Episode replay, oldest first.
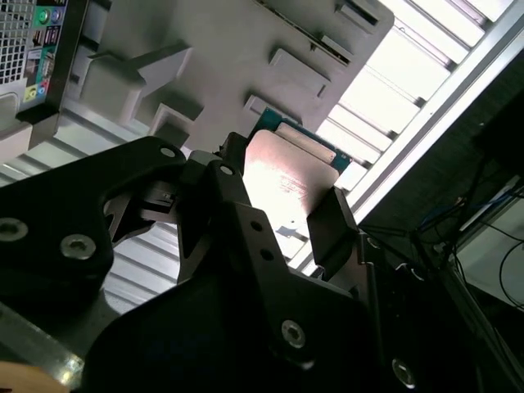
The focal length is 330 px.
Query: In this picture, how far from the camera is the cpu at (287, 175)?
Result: 14.2 centimeters.
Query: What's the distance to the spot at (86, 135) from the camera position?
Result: 35.1 centimeters.
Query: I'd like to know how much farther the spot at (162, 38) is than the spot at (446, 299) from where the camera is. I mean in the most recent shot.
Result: 19.4 centimeters.
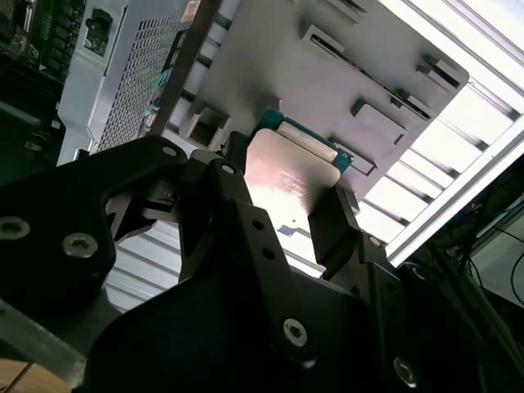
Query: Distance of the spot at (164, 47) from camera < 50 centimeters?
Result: Yep.
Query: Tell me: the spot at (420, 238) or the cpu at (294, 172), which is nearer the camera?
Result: The cpu at (294, 172).
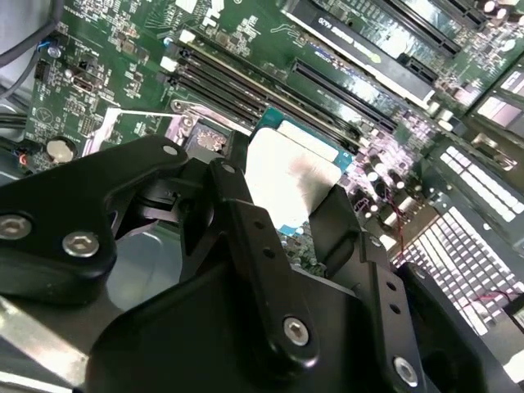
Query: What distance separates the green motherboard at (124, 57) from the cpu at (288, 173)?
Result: 15.7 centimeters.
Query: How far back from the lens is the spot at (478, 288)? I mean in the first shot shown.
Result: 135.8 centimeters.
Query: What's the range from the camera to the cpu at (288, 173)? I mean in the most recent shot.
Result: 14.4 centimeters.
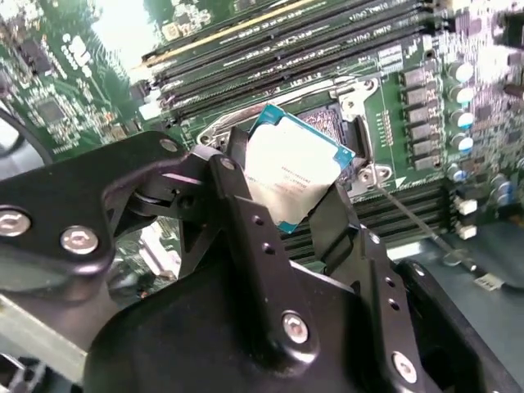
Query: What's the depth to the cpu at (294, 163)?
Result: 14.1 centimeters.
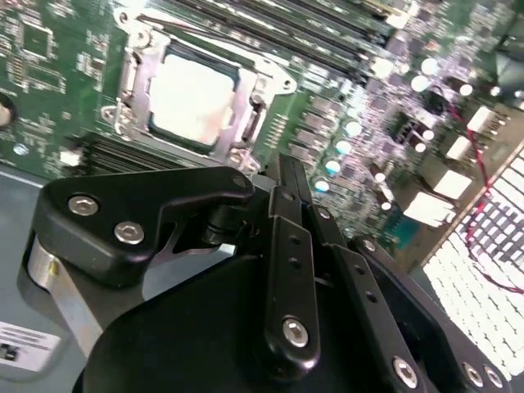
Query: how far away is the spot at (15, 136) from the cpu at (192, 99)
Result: 12.4 centimeters.
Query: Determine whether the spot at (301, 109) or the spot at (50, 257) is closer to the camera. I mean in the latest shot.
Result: The spot at (50, 257).
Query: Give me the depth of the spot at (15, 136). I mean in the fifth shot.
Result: 20.8 centimeters.
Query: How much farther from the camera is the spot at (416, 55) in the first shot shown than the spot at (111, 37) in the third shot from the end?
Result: 7.8 centimeters.
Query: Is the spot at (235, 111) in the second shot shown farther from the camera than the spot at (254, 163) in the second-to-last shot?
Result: Yep.
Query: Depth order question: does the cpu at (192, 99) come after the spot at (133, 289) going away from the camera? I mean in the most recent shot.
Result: Yep.
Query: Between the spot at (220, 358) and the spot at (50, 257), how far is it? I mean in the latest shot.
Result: 4.4 centimeters.
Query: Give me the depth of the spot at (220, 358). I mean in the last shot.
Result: 5.9 centimeters.
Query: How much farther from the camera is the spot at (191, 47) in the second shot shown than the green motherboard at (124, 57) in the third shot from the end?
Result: 7.2 centimeters.
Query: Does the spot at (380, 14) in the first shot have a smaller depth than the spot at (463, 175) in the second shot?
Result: Yep.
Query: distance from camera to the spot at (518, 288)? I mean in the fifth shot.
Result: 13.7 centimeters.
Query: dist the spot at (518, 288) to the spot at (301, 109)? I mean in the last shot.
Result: 13.5 centimeters.
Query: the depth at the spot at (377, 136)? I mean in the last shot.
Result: 19.6 centimeters.
